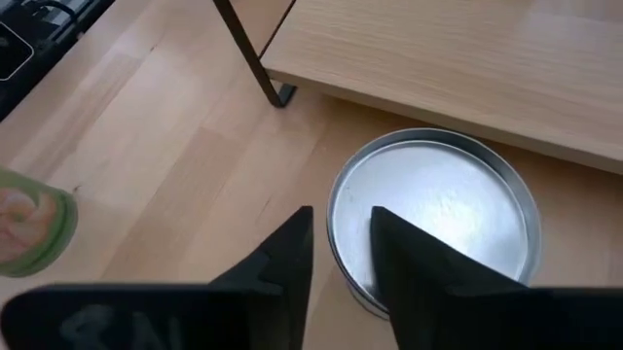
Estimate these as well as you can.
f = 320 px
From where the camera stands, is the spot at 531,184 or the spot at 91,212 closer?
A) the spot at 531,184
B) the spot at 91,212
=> A
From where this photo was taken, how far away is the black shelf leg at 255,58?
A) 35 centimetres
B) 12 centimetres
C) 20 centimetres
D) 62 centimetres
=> C
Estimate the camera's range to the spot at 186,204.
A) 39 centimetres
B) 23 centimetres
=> B
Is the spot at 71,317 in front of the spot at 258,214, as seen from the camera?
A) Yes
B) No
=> A
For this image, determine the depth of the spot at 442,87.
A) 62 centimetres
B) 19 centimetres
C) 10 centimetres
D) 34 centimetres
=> B
